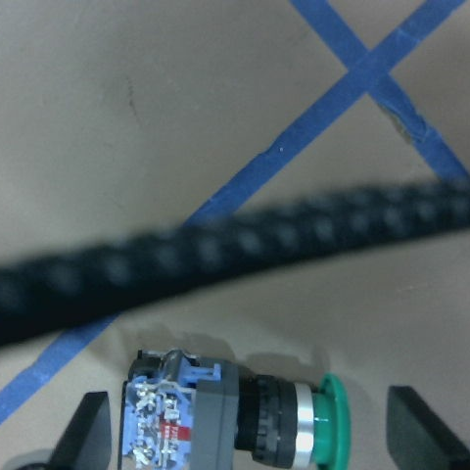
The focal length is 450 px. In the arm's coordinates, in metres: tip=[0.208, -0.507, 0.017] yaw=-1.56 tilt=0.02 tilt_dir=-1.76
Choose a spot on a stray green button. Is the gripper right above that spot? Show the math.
Stray green button: pixel (226, 431)
Spot straight below the gripper: (243, 396)
Gap right in the picture ≈ -0.006 m
Gap up in the picture ≈ -0.008 m
Picture right, in the arm's axes = (cos(yaw), sin(yaw)) = (cos(-1.56), sin(-1.56)) = (0.011, -1.000)
Picture up, in the arm's axes = (-sin(yaw), cos(yaw)) = (1.000, 0.011)
Move = gap right × picture right + gap up × picture up = -0.006 × (0.011, -1.000) + (-0.008) × (1.000, 0.011) = (-0.008, 0.006) m
Goal = tip + move = (0.208, -0.507) + (-0.008, 0.006) = (0.200, -0.501) m
Distance to move = √((-0.008)² + 0.006²) = 0.010 m
Lined up (within 0.02 m)? 0.010 < 0.02, so yes
